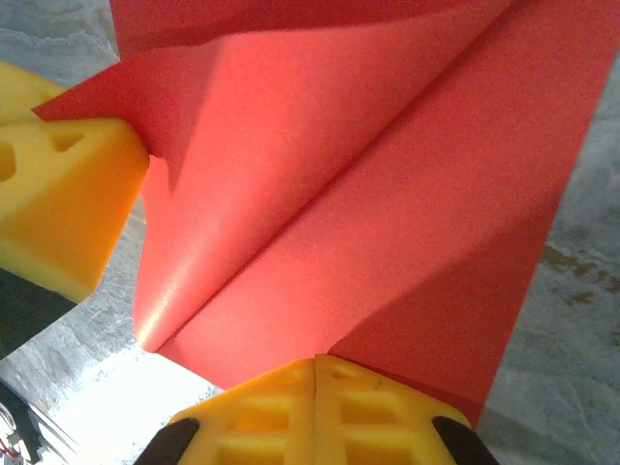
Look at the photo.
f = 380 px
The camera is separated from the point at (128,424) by 18.6 cm.
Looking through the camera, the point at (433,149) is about 6.0 cm away.
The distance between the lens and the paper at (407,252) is 6.9 cm.
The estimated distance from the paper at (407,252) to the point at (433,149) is 1.9 cm.
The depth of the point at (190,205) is 9.1 cm.
